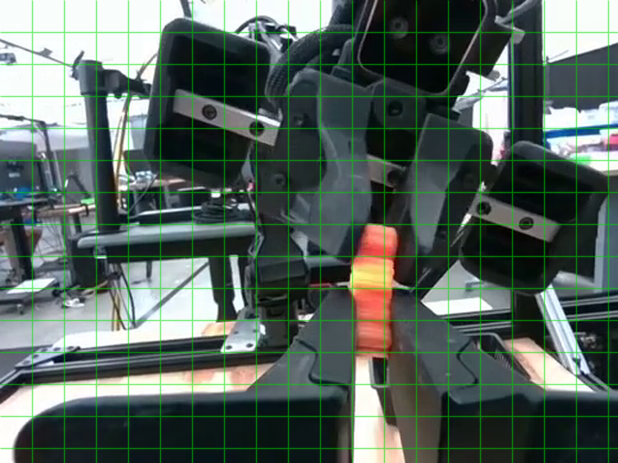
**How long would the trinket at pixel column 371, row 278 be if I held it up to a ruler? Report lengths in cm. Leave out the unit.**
3.2

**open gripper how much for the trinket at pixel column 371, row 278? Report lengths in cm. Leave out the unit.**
1.0

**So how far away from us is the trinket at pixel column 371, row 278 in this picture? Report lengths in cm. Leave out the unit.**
10.1

